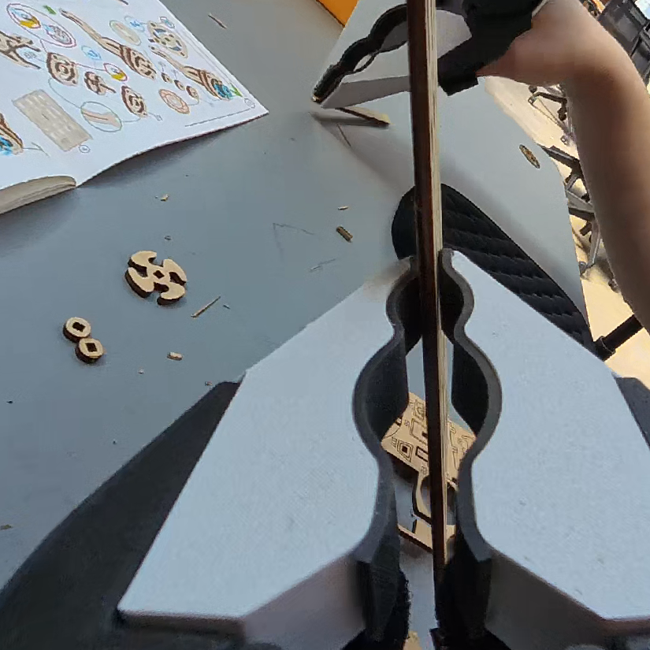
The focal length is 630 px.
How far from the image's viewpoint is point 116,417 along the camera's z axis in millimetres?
203

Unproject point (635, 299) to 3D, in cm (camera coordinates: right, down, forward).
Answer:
(24.6, -1.9, 46.2)

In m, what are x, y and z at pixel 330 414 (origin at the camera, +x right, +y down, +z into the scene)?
(0.002, 0.013, 0.091)

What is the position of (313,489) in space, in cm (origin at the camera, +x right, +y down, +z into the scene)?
(0.0, 2.0, 8.0)

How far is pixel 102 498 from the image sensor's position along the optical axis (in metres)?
0.084

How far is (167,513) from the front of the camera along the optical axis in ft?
0.263

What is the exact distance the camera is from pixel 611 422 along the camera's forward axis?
0.269 feet

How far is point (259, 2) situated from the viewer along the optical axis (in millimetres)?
452

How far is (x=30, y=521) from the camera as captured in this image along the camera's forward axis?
0.568 feet

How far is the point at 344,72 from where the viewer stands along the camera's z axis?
0.384 metres

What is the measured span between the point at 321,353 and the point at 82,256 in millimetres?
152

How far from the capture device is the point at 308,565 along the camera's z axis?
7.1 centimetres

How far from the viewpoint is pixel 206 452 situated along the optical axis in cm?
8.8
